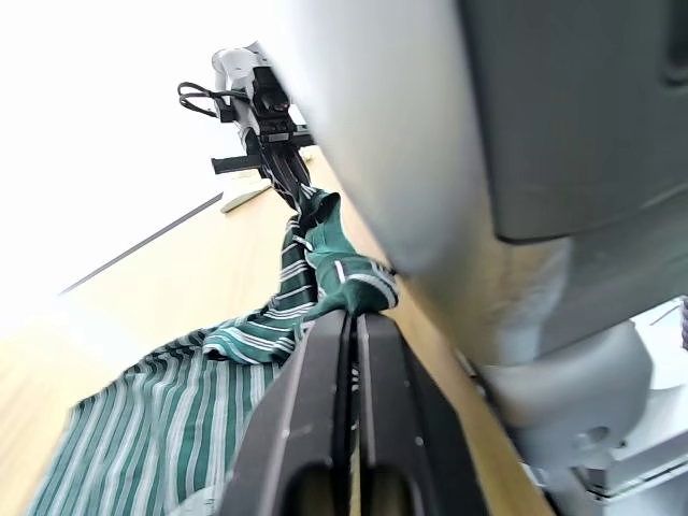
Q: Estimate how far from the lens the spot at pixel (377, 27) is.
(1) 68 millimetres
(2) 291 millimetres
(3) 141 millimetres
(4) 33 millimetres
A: 1
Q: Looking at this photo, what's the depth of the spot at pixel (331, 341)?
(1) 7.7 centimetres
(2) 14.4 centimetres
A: 1
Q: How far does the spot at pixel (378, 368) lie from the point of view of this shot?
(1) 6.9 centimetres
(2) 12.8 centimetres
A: 1
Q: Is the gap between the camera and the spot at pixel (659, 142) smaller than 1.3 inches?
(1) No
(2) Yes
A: 1
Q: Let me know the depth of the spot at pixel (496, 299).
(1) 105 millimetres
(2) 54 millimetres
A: 1
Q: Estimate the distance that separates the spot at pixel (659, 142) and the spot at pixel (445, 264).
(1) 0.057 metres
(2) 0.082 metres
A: 1
